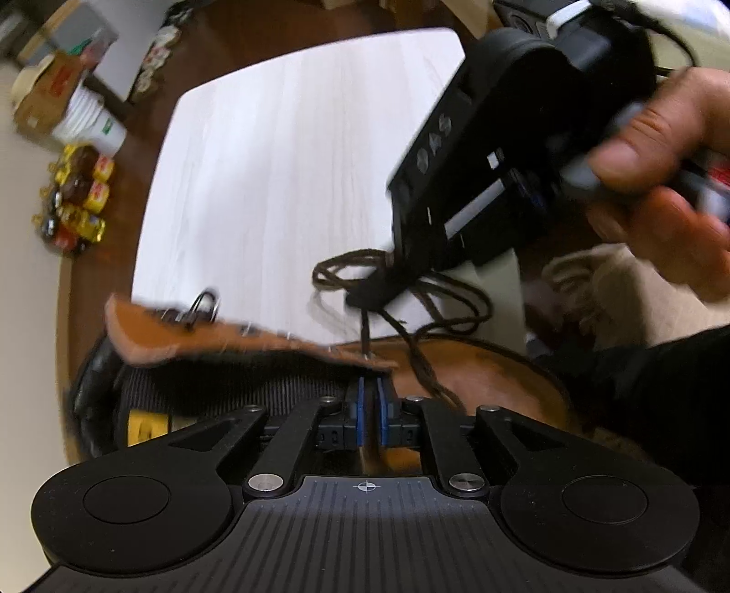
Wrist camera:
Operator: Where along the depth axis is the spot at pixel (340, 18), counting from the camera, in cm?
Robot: The camera is 125.1 cm from the spot at pixel (340, 18).
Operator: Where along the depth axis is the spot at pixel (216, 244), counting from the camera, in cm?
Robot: The camera is 28.9 cm from the spot at pixel (216, 244).
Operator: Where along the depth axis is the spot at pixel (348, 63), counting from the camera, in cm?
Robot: The camera is 30.3 cm from the spot at pixel (348, 63).
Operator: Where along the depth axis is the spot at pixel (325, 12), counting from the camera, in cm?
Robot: The camera is 128.6 cm from the spot at pixel (325, 12).
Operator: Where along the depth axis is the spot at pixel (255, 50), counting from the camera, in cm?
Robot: The camera is 129.6 cm from the spot at pixel (255, 50).
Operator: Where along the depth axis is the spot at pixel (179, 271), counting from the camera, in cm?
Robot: The camera is 28.9 cm from the spot at pixel (179, 271).
